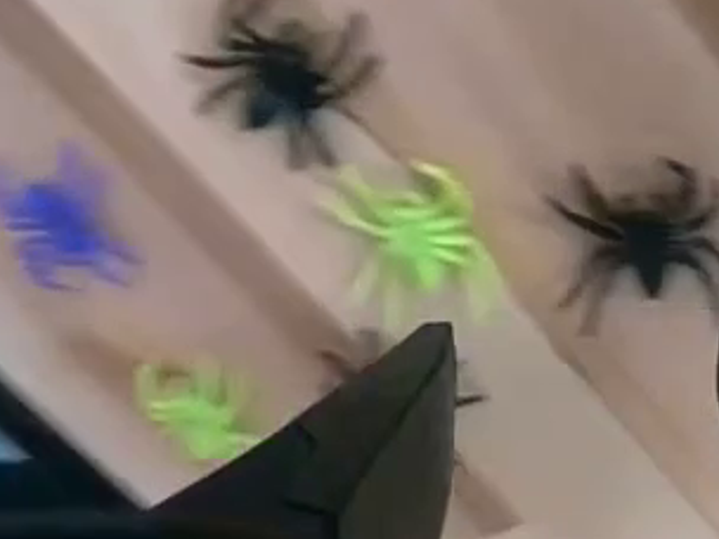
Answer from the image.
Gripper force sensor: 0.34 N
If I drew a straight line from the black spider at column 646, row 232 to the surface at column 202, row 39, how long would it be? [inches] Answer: Straight line: 3.2 in.
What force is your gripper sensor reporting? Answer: 0.34 N
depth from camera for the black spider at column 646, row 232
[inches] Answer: Roughly 4.6 in from the viewpoint.
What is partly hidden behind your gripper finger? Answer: A dark toy spider is partly hidden behind the gripper finger.
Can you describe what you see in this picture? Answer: Several toy spiders in black, green and blue-purple lie on a light wooden surface, with a dark gripper finger in the foreground.
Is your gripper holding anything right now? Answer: Nothing that I can see.
